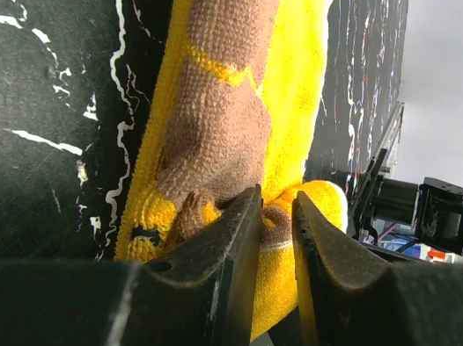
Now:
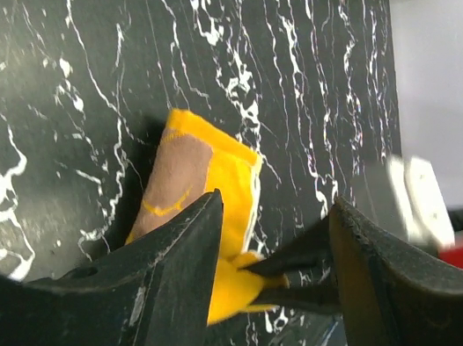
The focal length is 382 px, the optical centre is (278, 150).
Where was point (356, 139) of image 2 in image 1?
[381, 54]
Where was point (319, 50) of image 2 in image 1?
out of view
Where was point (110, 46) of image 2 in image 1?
out of view
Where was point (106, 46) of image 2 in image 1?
out of view
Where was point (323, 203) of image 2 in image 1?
[352, 137]
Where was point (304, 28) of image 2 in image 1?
out of view
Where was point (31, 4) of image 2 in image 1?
out of view
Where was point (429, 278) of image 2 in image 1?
on the gripper
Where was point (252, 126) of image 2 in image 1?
hidden
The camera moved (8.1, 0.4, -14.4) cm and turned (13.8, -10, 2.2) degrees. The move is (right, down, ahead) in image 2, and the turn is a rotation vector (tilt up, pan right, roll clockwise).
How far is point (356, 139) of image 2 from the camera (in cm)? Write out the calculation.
Match in image 1: (381, 54)
Lens distortion: small
Corrected for the turn = (381, 54) rotated by (-13.8, 10, -2.2) degrees = (450, 140)
Disparity in x = 450 - 356 = 94 px
Pixels from centre = 450 - 278 = 172 px
Depth = (focal length * move right - pixels from centre * move ahead) / disparity = (382 * 8.1 - 172 * (-14.4)) / 94 = (3094.2 - (-2476.8)) / 94 = 5571 / 94 = 59.3 cm
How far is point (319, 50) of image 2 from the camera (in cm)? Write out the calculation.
Match in image 1: out of view, so can't triangulate
Estimated depth ~ 48.7 cm
